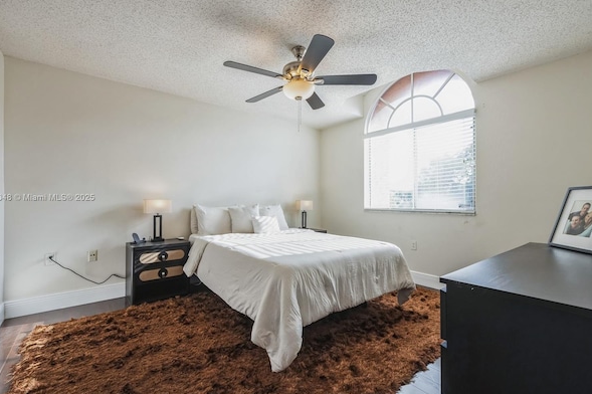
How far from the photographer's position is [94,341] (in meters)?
1.97

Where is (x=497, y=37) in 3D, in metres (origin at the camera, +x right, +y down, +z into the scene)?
(1.65, -1.31, 2.27)

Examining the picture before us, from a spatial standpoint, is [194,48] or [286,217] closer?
[194,48]

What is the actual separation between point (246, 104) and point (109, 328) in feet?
9.89

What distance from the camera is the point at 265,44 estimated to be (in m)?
2.33

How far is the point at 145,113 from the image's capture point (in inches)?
127

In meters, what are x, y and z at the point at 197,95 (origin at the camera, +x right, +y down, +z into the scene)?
(-1.30, -1.33, 3.48)

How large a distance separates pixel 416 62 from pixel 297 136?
7.69 ft

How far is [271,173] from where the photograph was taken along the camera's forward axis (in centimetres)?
438

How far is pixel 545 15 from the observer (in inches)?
78.5

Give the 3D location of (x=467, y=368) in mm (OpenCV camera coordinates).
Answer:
(555, 556, 887)

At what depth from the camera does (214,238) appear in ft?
9.74

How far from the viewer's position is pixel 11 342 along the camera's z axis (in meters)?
1.96

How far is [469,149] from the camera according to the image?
3.18m

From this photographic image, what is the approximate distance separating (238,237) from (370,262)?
153cm

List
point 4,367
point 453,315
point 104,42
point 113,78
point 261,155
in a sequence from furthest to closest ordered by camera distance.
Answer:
1. point 261,155
2. point 113,78
3. point 104,42
4. point 4,367
5. point 453,315

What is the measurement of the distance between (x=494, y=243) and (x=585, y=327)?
2.64 m

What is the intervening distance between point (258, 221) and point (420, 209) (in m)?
2.14

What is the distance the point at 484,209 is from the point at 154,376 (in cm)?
340

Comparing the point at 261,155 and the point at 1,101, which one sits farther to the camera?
the point at 261,155

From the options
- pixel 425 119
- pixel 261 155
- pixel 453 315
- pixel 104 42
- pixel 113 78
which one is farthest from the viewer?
pixel 261 155

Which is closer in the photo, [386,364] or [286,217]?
[386,364]

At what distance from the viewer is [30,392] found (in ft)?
4.64
